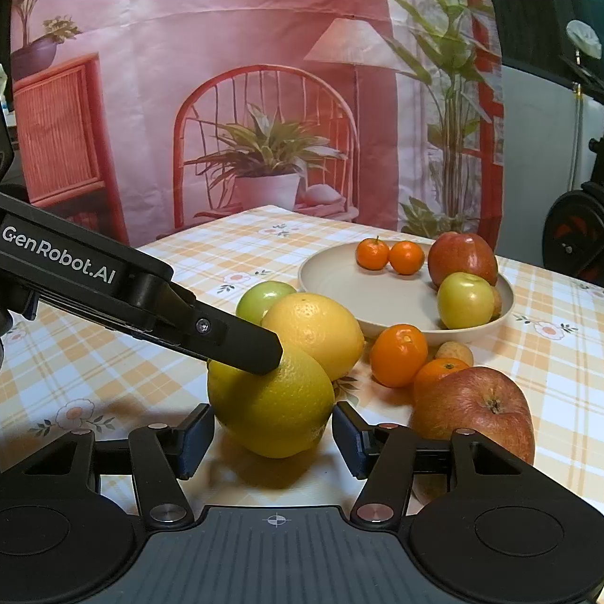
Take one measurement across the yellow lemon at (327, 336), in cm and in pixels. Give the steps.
Actual size ~ 5.8 cm
Edges: (280, 300), (358, 359)
Size in pixels = sqrt((358 - 280)**2 + (359 - 300)**2) = 98 px
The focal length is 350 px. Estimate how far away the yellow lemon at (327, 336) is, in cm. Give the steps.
Depth = focal length * actual size / size in pixels = 350 * 5.8 / 98 = 20.7 cm
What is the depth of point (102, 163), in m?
0.604
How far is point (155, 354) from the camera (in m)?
0.266
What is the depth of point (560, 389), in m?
0.181
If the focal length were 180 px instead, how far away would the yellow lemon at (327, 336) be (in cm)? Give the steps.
Depth = focal length * actual size / size in pixels = 180 * 5.8 / 98 = 10.7 cm
